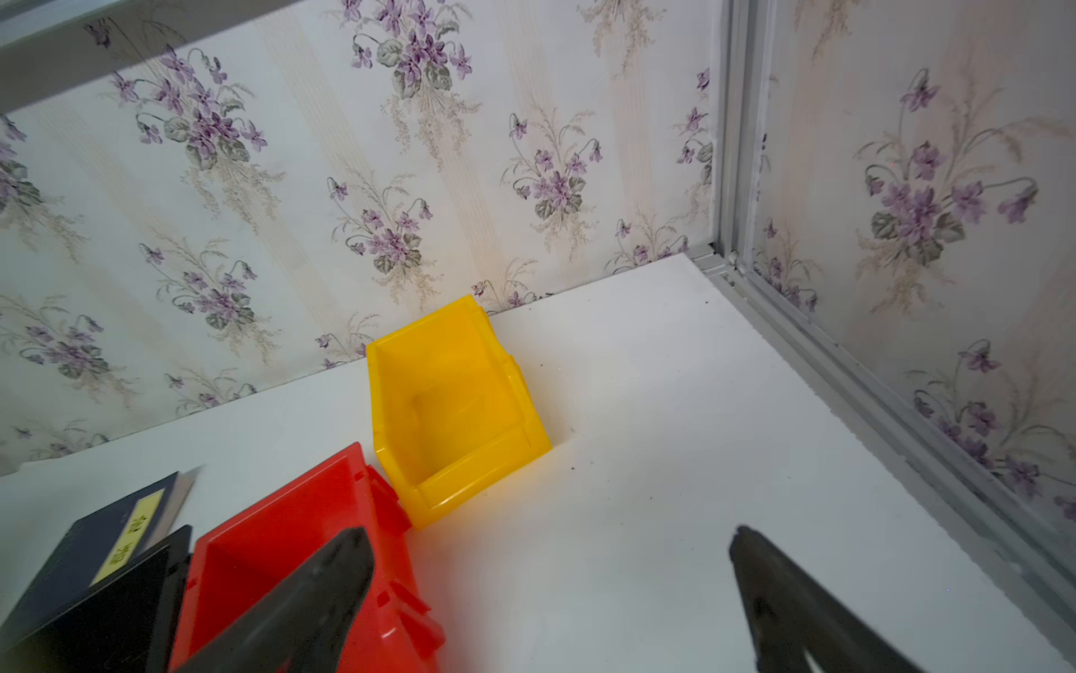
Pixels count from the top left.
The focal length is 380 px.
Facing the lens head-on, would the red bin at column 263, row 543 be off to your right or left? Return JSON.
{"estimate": "right"}
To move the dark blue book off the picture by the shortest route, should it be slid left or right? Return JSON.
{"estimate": "left"}
